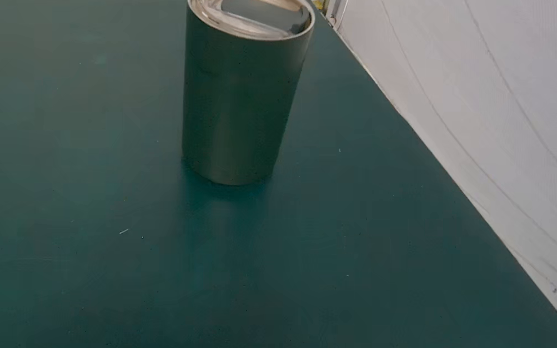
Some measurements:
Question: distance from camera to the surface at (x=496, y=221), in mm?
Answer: 375mm.

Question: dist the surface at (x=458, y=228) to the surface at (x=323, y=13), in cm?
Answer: 39.3cm.

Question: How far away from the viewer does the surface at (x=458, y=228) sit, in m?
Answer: 0.330m.

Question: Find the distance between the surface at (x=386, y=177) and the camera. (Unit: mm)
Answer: 352mm.

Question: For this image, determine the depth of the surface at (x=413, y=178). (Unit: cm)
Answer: 35.9cm.

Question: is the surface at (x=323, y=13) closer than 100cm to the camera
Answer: Yes.

